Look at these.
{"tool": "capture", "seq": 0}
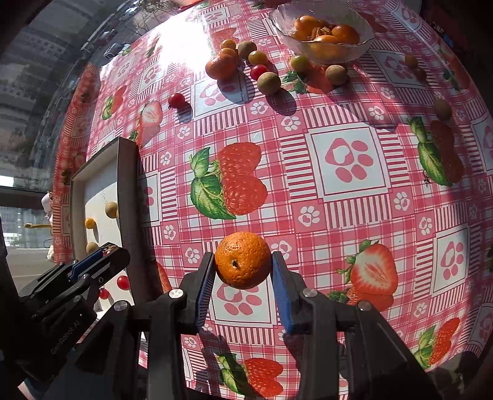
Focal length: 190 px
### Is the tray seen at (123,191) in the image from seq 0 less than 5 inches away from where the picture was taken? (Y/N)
N.

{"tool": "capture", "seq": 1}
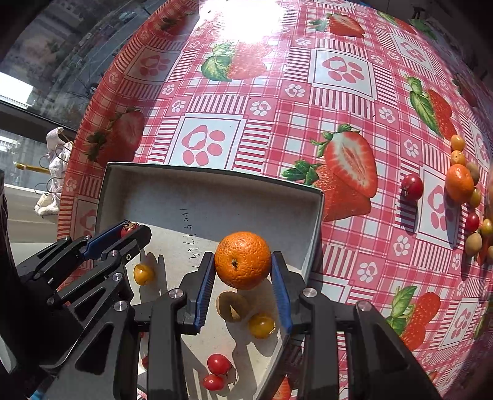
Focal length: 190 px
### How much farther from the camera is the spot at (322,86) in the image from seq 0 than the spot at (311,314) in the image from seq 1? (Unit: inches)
3.9 inches.

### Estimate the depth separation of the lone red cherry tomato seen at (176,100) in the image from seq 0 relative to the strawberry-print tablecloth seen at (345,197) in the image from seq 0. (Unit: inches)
2.1 inches.

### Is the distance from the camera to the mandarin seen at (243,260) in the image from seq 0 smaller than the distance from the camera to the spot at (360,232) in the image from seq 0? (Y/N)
Y.

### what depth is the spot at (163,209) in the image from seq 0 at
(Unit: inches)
8.7 inches.

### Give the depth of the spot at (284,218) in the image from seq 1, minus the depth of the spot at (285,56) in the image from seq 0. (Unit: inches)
-1.3 inches.

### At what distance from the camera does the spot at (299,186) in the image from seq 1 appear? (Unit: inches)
4.4 inches.

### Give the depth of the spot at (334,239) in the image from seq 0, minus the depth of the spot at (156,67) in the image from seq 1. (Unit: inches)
-1.6 inches.

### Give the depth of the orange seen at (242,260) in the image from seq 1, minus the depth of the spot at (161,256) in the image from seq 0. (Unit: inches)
-4.4 inches.

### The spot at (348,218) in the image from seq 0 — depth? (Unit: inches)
6.0 inches.

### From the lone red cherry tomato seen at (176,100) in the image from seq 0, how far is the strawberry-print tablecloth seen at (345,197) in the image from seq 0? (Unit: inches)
9.0 inches.

